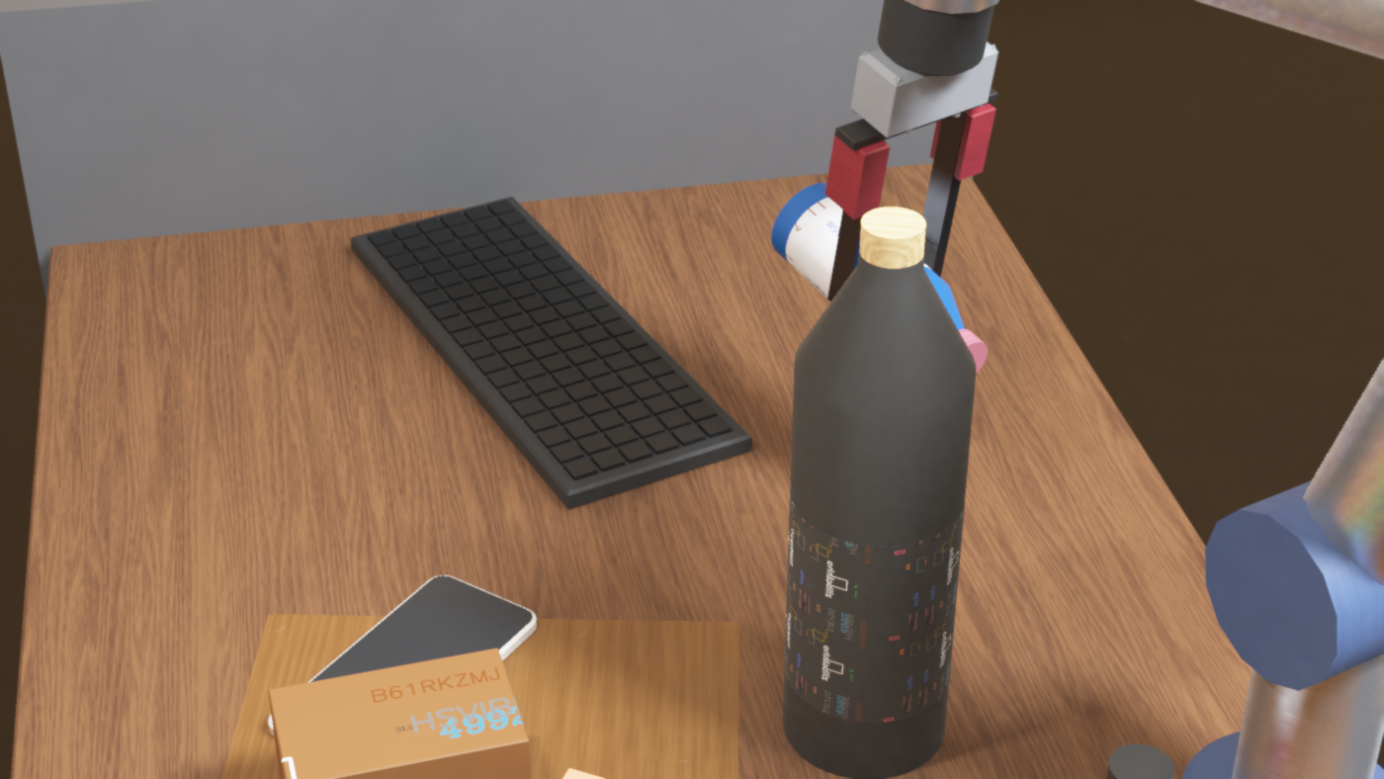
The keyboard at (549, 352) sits 1.5 m from the camera.
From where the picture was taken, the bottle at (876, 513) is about 1.1 m away.
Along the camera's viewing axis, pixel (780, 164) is 1.7 m out.
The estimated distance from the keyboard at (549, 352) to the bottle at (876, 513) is 0.5 m.
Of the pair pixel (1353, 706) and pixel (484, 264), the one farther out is pixel (484, 264).
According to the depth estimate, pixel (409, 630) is 1.3 m from the camera.
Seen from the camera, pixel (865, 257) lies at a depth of 1.0 m.
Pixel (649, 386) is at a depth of 1.5 m.
